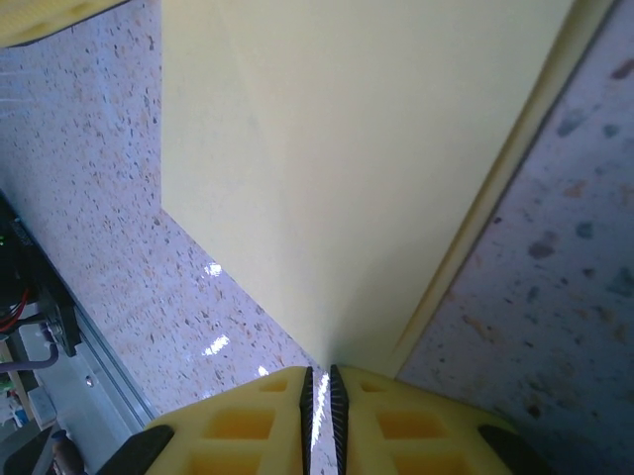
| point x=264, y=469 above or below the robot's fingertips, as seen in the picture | below |
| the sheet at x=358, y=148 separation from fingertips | 5.7 centimetres |
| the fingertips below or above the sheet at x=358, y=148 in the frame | below |
